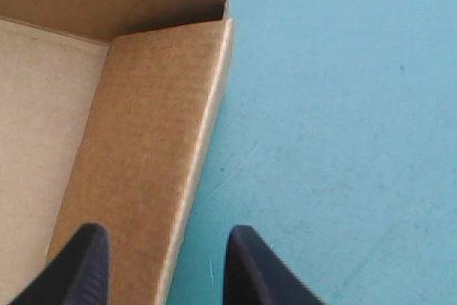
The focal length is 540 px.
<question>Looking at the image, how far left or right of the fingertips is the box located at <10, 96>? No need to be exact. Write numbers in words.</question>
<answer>Left: eighty-eight millimetres.</answer>
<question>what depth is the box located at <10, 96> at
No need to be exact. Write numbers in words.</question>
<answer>Three hundred thirteen millimetres.</answer>
